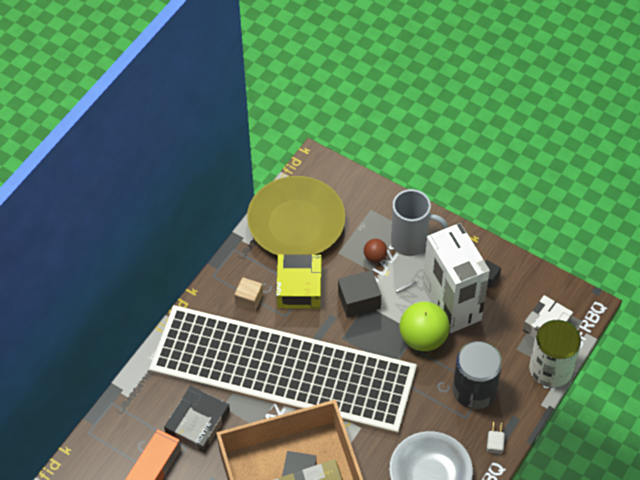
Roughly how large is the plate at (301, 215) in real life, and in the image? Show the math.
Physical size ≈ 17.4 cm
Endpoints: (247, 215), (344, 215)
Size in pixels = 344 - 247 = 97 px
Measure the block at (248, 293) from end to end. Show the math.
Physical size ≈ 4.9 cm
Endpoints: (244, 307), (253, 281)
Size in pixels = √((253 - 244)² + (307 - 281)²) = 28 px
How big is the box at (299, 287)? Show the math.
Physical size ≈ 9.1 cm
Endpoints: (299, 255), (299, 307)
Size in pixels = 307 - 255 = 52 px
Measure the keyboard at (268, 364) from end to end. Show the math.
Physical size ≈ 43.4 cm
Endpoints: (161, 337), (407, 399)
Size in pixels = √((407 - 161)² + (399 - 337)²) = 254 px
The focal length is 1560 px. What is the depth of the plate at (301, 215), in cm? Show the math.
Distance = focal length × physical size / size in pixels = 1560 × 17.4 / 97 = 279.8 cm
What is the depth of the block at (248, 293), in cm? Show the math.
Distance = focal length × physical size / size in pixels = 1560 × 4.9 / 28 = 273.0 cm
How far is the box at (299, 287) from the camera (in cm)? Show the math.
Distance = focal length × physical size / size in pixels = 1560 × 9.1 / 52 = 273.0 cm
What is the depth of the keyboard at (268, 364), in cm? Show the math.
Distance = focal length × physical size / size in pixels = 1560 × 43.4 / 254 = 266.6 cm
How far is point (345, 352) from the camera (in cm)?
264.1
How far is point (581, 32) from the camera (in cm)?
398.5
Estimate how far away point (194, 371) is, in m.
2.620
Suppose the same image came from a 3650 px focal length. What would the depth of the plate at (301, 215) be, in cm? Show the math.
Distance = focal length × physical size / size in pixels = 3650 × 17.4 / 97 = 654.7 cm
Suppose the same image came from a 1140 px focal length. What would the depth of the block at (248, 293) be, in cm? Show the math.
Distance = focal length × physical size / size in pixels = 1140 × 4.9 / 28 = 199.5 cm
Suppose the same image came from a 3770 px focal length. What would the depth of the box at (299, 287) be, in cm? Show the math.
Distance = focal length × physical size / size in pixels = 3770 × 9.1 / 52 = 659.8 cm
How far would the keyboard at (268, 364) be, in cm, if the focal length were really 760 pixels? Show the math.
Distance = focal length × physical size / size in pixels = 760 × 43.4 / 254 = 129.9 cm
